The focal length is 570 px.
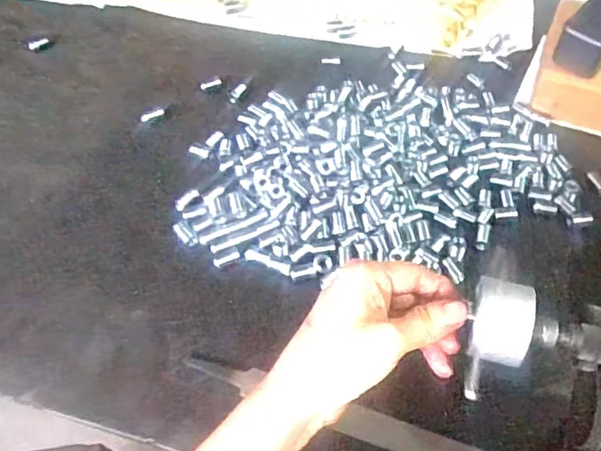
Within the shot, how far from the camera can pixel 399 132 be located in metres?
0.624

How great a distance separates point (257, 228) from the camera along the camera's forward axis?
56.6 centimetres

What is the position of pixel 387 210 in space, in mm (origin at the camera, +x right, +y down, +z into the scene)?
(89, -15, 565)

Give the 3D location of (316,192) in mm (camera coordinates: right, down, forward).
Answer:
(17, -34, 577)

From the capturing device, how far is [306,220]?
22.30 inches

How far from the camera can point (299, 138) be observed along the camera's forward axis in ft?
2.028

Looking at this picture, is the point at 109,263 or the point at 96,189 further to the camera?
the point at 96,189

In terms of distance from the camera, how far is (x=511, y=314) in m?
0.309

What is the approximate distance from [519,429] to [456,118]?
0.354m

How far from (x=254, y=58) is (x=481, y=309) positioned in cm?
52.4

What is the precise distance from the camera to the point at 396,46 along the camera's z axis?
751mm

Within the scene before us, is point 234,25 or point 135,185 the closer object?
point 135,185

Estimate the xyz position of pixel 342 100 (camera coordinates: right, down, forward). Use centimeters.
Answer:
(5.2, -14.8, 67.0)

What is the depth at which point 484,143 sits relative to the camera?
2.068ft

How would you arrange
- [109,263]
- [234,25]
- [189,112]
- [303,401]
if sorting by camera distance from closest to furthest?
[303,401], [109,263], [189,112], [234,25]

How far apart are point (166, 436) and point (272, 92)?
41.6cm

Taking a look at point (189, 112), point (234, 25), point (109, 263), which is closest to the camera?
point (109, 263)

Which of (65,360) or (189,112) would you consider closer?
(65,360)

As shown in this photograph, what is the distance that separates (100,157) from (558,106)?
0.527 metres

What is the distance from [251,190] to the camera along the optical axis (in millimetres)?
587

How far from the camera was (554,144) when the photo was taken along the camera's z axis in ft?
2.037

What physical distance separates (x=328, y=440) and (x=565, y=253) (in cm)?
30.8

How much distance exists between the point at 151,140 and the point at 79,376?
0.271 metres
